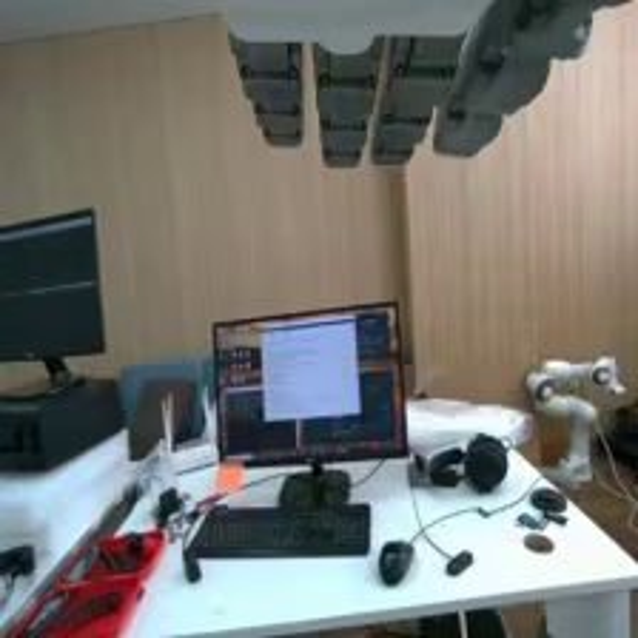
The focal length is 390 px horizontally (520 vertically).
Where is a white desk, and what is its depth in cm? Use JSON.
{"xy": [468, 571], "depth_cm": 78.9}
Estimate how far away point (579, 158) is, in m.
2.592
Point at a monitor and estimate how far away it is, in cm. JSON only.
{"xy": [311, 385], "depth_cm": 109.9}
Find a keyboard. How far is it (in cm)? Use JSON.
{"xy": [283, 531], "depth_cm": 95.4}
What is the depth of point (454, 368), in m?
2.575
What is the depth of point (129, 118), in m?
2.658
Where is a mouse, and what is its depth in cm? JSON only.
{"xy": [397, 562], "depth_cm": 78.9}
